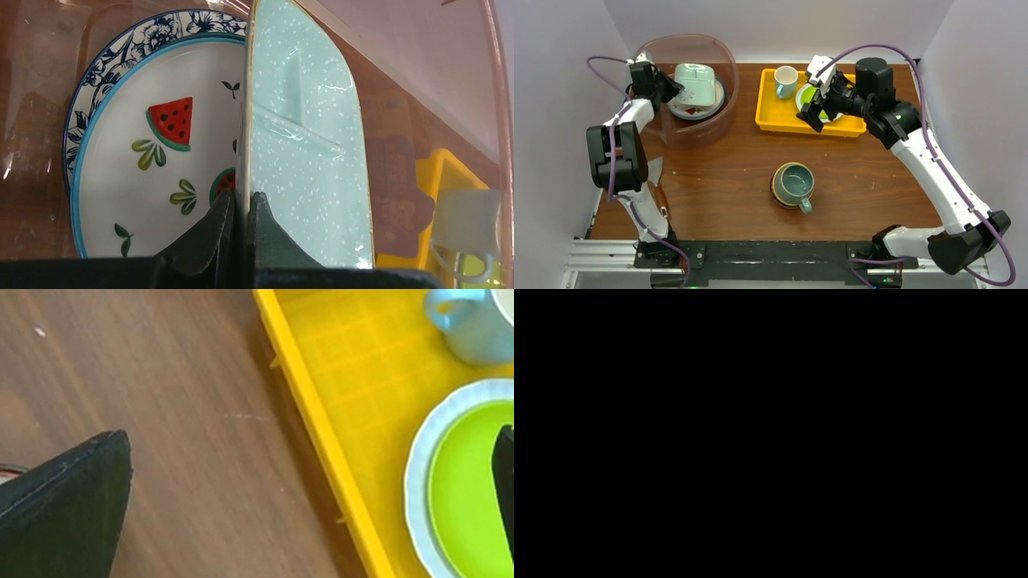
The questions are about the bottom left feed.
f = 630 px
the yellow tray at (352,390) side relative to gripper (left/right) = right
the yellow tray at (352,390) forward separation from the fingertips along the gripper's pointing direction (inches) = 8.7
